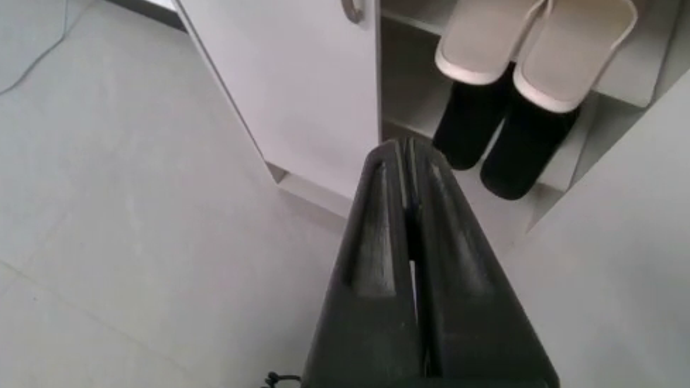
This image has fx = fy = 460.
Prompt: How far back from the lens is the point at (x=69, y=171)? Answer in a sentence.
Response: I'd estimate 113.6 centimeters.

Prompt: what is distance of the point at (x=113, y=311) to the camera
Answer in a sentence.
Response: That's 100.0 centimeters.

Prompt: Distance of the point at (x=580, y=92) relative to the point at (x=154, y=241)? Tell me briefly.
Response: Looks like 90.7 centimeters.

Prompt: I'd like the distance from the camera to the point at (x=154, y=241). Answer in a sentence.
Response: I'd say 103.9 centimeters.

Prompt: Given 90 centimeters, is the point at (x=59, y=105) nearer the camera than that? (Y/N)
Response: N

Prompt: Along the viewing direction, how far away is the point at (x=11, y=179)? Tell me briefly.
Response: Roughly 114.9 centimeters from the viewpoint.

